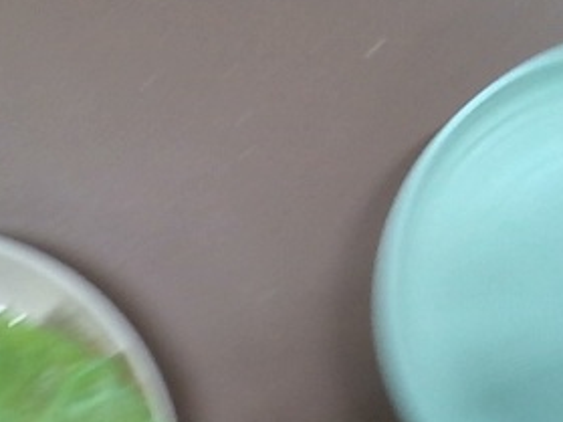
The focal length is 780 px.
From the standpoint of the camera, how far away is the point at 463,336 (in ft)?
1.04

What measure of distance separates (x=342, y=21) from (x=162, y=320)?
0.15 meters

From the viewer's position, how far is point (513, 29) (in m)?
0.34

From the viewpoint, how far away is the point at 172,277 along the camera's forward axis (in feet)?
1.07

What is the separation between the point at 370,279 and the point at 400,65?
90 millimetres

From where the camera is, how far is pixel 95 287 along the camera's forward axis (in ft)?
1.07

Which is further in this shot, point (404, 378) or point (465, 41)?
point (465, 41)

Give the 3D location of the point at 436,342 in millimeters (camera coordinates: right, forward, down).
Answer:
(62, 313, 53)

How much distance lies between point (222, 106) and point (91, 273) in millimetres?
90

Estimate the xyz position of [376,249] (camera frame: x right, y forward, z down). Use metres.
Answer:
(0.039, 0.328, 0.017)

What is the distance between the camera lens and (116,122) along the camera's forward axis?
33.1 centimetres

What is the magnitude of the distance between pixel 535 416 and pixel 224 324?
0.437ft

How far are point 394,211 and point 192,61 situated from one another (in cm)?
10.6

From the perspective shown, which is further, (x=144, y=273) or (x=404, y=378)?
(x=144, y=273)

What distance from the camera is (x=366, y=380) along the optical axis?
0.32m

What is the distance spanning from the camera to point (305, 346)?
325mm

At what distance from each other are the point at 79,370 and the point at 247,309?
0.241 feet

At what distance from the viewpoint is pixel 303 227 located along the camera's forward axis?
0.33m

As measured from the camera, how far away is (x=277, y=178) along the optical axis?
0.33 meters

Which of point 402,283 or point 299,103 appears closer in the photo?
point 402,283

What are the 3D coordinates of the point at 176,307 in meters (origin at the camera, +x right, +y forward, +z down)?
(-0.044, 0.326, 0.041)
